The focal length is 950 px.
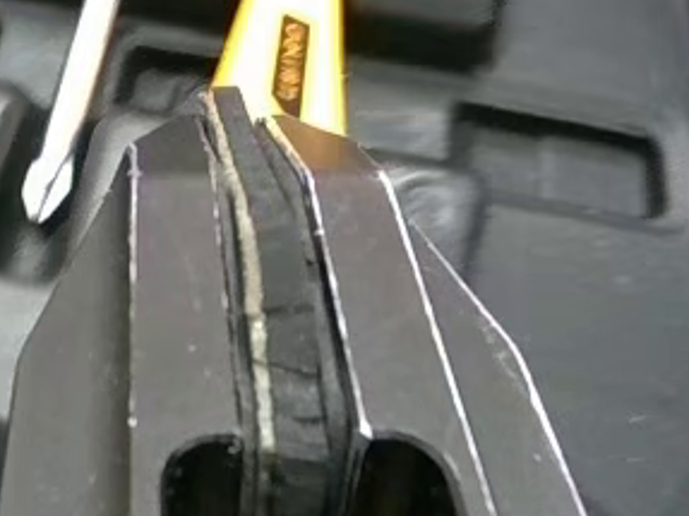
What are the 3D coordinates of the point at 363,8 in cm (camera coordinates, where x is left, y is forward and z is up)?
(-0.2, 12.8, 3.4)

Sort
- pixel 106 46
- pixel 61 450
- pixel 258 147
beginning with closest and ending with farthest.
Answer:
pixel 61 450 → pixel 258 147 → pixel 106 46

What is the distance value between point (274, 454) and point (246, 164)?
2.6 centimetres

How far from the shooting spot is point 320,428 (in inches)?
2.32

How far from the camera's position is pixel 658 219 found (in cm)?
13.0

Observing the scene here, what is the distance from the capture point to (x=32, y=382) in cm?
5.9

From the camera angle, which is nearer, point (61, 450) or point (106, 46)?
point (61, 450)

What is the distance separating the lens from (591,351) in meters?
0.118

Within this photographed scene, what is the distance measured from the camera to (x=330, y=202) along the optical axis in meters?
0.070

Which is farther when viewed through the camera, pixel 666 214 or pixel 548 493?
pixel 666 214

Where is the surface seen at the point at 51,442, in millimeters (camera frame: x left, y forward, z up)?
(17, 55, -11)

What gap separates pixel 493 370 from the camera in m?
0.065

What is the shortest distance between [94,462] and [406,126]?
83 mm

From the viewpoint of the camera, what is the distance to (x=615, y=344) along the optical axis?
0.119 metres

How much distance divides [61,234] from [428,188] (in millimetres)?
43

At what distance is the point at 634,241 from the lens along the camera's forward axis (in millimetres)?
127

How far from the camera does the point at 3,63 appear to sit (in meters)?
0.121

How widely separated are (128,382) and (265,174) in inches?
0.86

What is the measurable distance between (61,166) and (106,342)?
0.169ft

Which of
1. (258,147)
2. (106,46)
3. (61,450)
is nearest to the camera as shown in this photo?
(61,450)

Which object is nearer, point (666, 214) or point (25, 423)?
point (25, 423)

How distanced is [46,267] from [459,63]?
0.064 meters

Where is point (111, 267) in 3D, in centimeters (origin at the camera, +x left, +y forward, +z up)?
(1.7, 6.7, -0.1)
